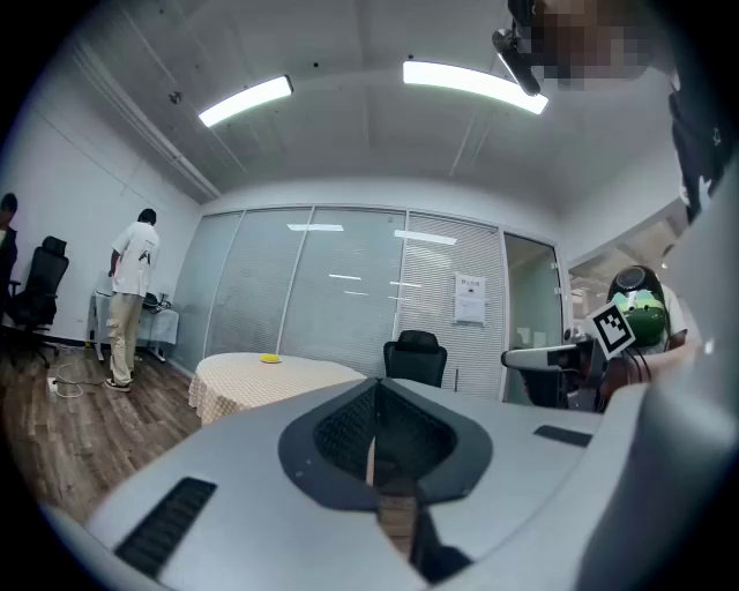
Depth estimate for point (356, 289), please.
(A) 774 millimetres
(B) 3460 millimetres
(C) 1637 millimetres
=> (C)
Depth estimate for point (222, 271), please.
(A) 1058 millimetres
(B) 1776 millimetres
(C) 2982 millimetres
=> (B)
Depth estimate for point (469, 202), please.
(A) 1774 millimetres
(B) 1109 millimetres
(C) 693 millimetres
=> (A)
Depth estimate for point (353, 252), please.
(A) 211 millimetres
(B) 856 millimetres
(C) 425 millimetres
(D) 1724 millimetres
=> (D)
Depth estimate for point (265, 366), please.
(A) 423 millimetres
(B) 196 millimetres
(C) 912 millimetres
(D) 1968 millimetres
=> (C)
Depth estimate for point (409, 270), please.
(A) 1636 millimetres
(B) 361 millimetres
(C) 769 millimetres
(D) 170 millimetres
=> (A)
